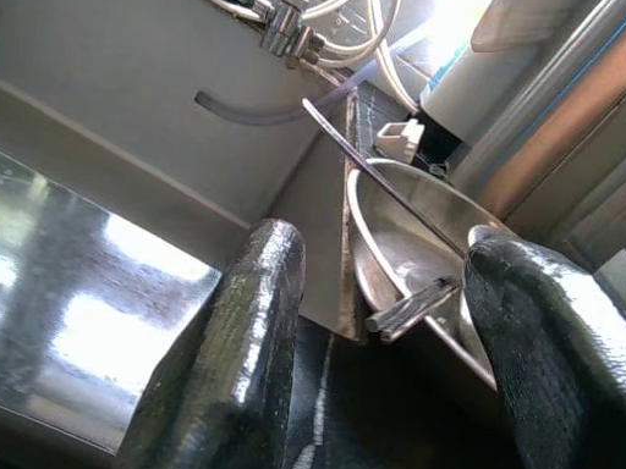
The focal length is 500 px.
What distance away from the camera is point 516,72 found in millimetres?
450

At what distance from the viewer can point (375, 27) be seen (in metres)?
0.50

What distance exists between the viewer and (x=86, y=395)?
0.12m

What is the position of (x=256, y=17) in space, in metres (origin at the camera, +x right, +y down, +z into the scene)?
(-0.061, -0.233, 0.526)

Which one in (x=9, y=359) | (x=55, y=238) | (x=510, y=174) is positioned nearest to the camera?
(x=9, y=359)

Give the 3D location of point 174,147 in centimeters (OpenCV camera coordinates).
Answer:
(-17.4, -10.9, 61.7)

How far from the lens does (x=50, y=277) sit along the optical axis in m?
0.13

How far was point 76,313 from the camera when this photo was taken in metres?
0.13

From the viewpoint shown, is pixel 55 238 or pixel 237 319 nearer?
pixel 237 319

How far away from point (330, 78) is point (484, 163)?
0.22 metres

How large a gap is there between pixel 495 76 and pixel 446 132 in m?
0.07

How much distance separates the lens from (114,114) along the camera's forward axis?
600 mm

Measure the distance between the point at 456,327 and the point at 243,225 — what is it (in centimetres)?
46.8

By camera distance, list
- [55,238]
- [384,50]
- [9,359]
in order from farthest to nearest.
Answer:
[384,50] → [55,238] → [9,359]

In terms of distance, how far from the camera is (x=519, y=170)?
38.8 centimetres

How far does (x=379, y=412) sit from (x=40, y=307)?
4.36 inches

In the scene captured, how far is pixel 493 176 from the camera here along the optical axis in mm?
398

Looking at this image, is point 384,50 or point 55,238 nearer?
point 55,238

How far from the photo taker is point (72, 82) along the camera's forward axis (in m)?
0.58

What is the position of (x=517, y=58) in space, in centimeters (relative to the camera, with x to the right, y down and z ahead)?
(18.7, -16.1, 44.4)

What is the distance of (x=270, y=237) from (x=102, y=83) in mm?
576

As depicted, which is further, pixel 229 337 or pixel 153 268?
pixel 153 268

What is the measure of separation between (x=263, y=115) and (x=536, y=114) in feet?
1.03
